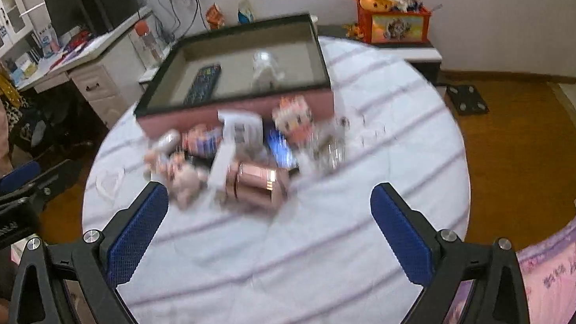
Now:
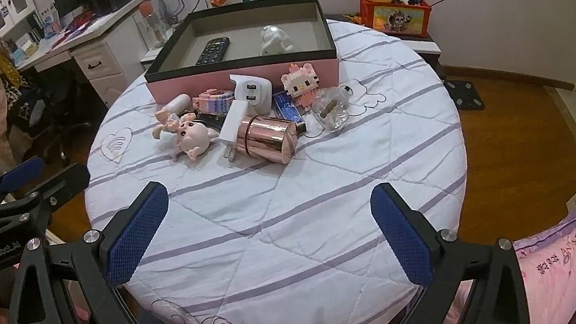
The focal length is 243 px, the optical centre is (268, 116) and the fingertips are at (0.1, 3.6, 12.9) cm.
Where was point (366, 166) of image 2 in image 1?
[362, 211]
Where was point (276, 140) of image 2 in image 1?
[264, 188]
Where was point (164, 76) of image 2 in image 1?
[153, 112]
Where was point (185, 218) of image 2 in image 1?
[177, 264]
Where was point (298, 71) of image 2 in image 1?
[289, 107]
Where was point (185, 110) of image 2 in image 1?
[175, 148]
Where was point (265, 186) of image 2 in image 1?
[256, 233]
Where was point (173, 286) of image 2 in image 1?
out of view
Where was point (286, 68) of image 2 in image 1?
[277, 102]
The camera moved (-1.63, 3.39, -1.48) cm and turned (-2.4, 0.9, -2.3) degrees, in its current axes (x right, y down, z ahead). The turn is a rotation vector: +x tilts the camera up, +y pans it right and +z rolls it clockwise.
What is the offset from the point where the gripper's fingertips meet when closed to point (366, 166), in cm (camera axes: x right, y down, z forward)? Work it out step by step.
Match in image 1: (362, 211)
Lens distortion: too large to triangulate
Estimated depth: about 23.0 cm
Right of the camera: about 10.1 cm
Down from the camera: about 5.2 cm
From the fingertips = (right, down, depth) - fingertips = (10.1, 5.2, 23.0) - (0.1, 3.6, 12.9) = (10.0, 1.6, 10.1) cm
Would the fingertips close on that exact spot? no
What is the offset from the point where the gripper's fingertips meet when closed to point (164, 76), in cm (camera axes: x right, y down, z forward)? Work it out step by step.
Match in image 1: (153, 112)
Lens distortion: too large to triangulate
Estimated depth: about 32.9 cm
Right of the camera: about -15.1 cm
Down from the camera: about -5.7 cm
From the fingertips = (right, down, depth) - fingertips = (-15.1, -5.7, 32.9) - (0.1, 3.6, 12.9) = (-15.2, -9.3, 20.0) cm
Would the fingertips close on that exact spot? no
